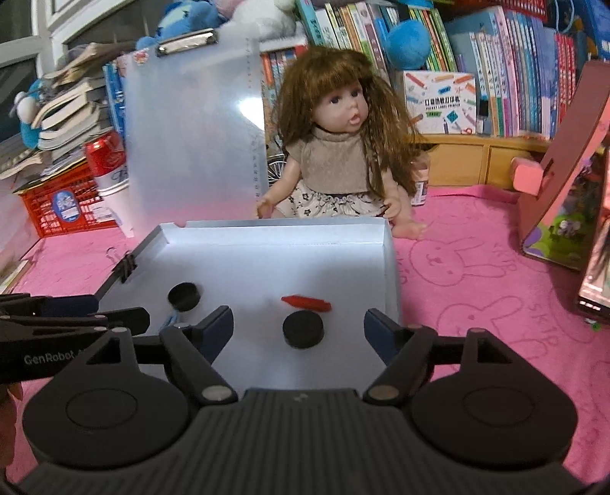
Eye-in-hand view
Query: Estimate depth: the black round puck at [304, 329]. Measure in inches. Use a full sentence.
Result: From the lens, the black round puck at [304, 329] is about 8.8 inches away.
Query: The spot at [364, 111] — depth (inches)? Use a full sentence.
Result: The camera is separated from the spot at [364, 111] by 11.6 inches.
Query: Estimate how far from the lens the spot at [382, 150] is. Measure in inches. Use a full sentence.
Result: The spot at [382, 150] appears at a camera distance of 12.5 inches.
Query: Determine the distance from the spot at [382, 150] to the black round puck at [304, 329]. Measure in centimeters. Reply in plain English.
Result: Straight-line distance, the spot at [382, 150] to the black round puck at [304, 329]: 22.5 centimeters.
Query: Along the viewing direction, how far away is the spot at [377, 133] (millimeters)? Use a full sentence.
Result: From the lens, the spot at [377, 133] is about 311 millimeters away.
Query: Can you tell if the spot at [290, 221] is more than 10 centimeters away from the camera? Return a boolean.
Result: True
